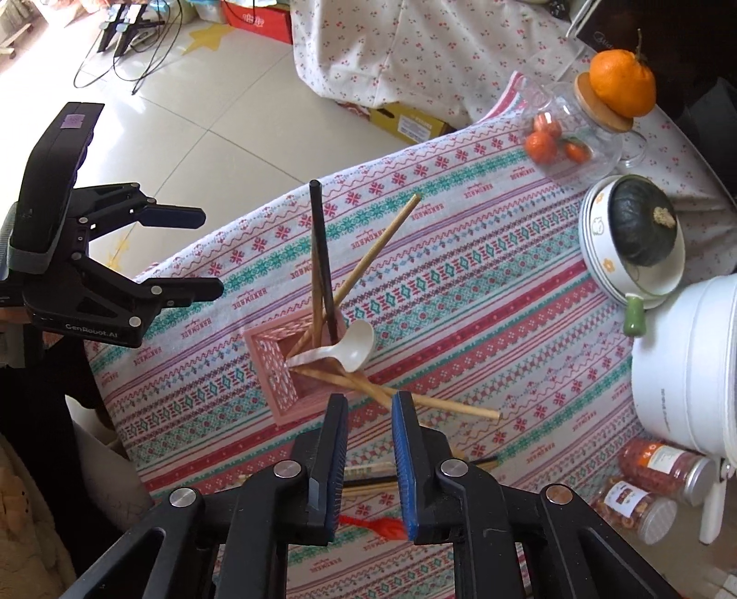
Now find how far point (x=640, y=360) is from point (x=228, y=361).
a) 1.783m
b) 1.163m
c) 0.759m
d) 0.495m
d) 0.495m
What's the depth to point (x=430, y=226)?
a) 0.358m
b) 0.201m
a) 0.358m
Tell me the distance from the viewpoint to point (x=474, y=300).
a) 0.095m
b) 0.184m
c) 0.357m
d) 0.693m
c) 0.357m
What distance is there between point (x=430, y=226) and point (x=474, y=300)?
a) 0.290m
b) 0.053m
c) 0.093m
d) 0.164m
c) 0.093m
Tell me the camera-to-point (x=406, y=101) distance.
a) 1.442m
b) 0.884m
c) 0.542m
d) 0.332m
c) 0.542m
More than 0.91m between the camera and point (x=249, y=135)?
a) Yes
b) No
b) No
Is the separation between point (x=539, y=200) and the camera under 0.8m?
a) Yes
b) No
a) Yes
